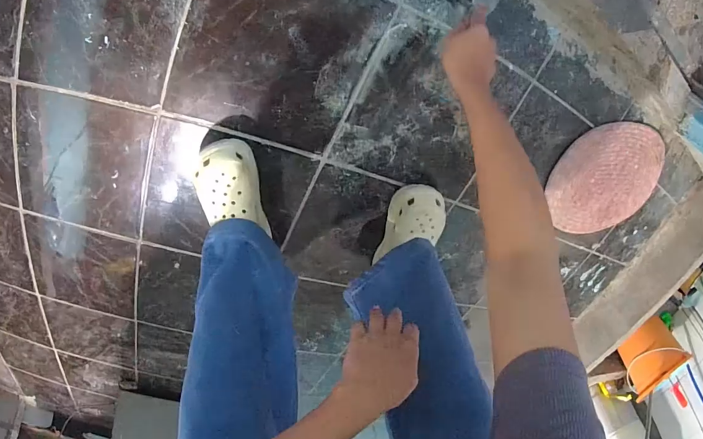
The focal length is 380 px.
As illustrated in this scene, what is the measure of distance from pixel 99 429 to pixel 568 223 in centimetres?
206.9

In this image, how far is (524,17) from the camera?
548 millimetres

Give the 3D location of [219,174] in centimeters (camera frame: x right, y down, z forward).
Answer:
(-21.0, -7.2, 58.3)

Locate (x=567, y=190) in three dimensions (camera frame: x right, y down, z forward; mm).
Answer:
(526, -69, 819)

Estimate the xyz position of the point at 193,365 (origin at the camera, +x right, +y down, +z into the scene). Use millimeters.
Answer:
(-204, 191, 439)

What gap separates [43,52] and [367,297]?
74.9 centimetres

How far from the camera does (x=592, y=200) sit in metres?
0.859

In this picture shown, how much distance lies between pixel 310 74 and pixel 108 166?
0.410 meters

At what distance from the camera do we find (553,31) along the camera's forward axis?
22.42 inches

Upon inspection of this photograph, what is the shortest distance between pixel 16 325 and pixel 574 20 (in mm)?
1639

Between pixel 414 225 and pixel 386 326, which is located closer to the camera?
pixel 386 326

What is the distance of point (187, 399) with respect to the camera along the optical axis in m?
0.399

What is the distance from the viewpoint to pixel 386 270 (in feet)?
2.343

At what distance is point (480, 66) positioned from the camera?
0.414 m

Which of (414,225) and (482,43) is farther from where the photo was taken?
(414,225)

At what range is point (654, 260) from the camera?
1.053 metres

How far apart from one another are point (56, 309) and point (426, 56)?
3.568ft

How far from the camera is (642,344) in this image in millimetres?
1350

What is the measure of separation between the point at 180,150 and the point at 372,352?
1.566 ft

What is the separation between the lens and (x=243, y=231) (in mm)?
607
